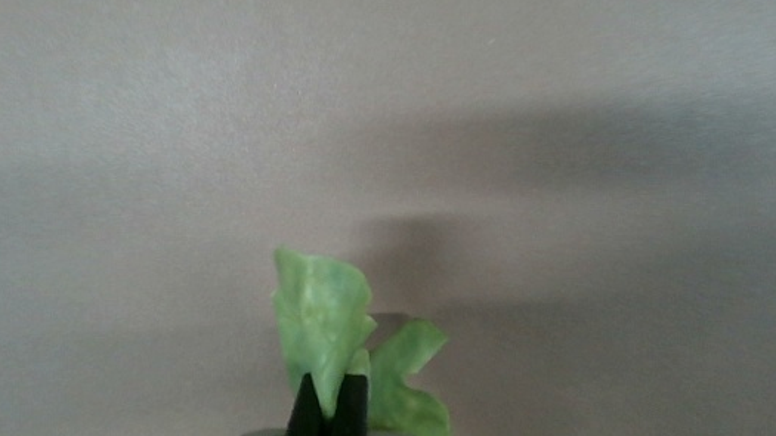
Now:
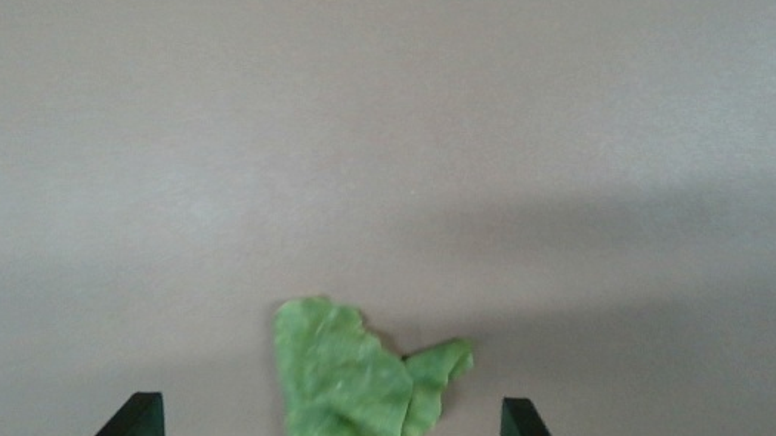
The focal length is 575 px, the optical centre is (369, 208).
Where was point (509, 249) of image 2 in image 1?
[623, 134]
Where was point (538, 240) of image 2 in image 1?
[667, 122]
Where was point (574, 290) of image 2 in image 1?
[710, 195]
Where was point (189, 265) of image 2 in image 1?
[172, 146]
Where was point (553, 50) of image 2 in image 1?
out of view
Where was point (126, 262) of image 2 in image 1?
[84, 140]
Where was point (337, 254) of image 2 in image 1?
[379, 136]
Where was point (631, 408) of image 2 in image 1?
[772, 356]
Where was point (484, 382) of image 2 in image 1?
[574, 315]
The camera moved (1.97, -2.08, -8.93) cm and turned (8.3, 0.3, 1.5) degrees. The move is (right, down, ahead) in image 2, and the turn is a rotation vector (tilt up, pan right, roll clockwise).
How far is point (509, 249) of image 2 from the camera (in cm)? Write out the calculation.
Same point in image 1: (623, 134)
Lens distortion: small
Corrected for the turn = (623, 134) rotated by (-8.3, -0.3, -1.5) degrees = (616, 211)
Parallax in x = 616 − 509 = 107 px
Pixels from centre = 616 − 369 = 247 px
Depth = (focal length × move right − pixels from centre × move ahead) ÷ parallax = (575 × 1.97 − 247 × (-8.93)) ÷ 107 = (1132.75 − (-2205.71)) ÷ 107 = 3338.46 ÷ 107 = 31.2 cm
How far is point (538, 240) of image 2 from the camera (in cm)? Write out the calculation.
Same point in image 1: (667, 122)
Lens distortion: small
Corrected for the turn = (667, 122) rotated by (-8.3, -0.3, -1.5) degrees = (658, 198)
Parallax in x = 658 − 538 = 120 px
Pixels from centre = 658 − 369 = 289 px
Depth = (focal length × move right − pixels from centre × move ahead) ÷ parallax = (575 × 1.97 − 289 × (-8.93)) ÷ 120 = (1132.75 − (-2580.77)) ÷ 120 = 3713.52 ÷ 120 = 30.9 cm
